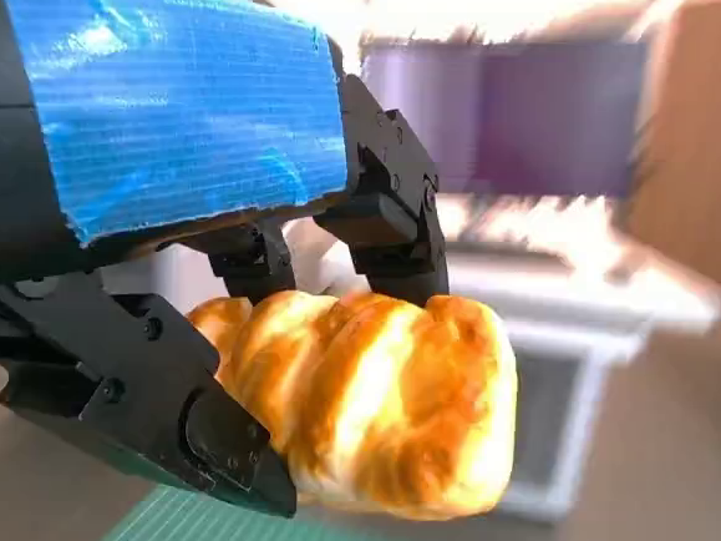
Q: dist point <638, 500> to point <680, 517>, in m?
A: Around 0.11 m, point to point.
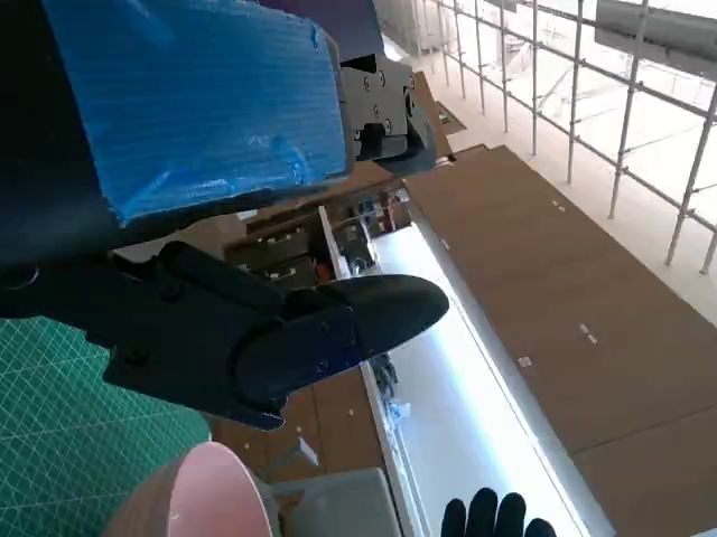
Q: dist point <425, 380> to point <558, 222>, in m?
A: Around 1.30 m, point to point.
